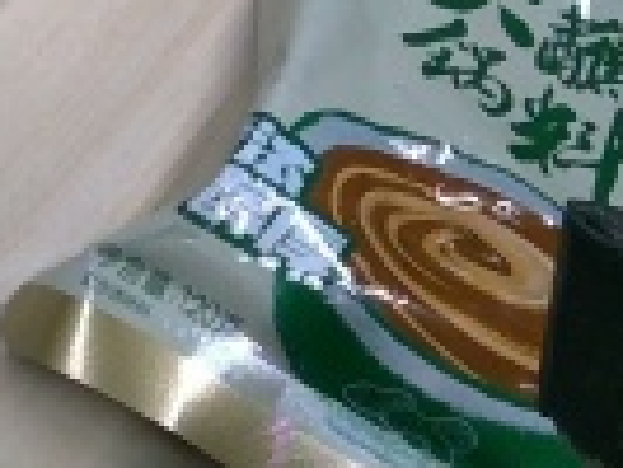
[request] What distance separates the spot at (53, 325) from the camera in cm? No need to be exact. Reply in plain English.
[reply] Maybe 14 cm.
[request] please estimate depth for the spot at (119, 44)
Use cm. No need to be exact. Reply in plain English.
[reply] That's 19 cm.
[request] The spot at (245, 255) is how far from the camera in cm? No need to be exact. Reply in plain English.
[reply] I'd estimate 15 cm.
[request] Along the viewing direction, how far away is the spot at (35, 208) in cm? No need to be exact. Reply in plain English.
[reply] Maybe 17 cm.
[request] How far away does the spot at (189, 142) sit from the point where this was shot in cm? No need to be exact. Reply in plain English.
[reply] Approximately 18 cm.
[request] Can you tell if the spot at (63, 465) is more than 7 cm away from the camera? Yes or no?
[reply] Yes.
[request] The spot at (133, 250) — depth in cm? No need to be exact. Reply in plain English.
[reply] Its depth is about 15 cm.
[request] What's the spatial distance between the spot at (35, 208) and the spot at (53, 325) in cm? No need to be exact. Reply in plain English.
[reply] About 3 cm, straight-line.
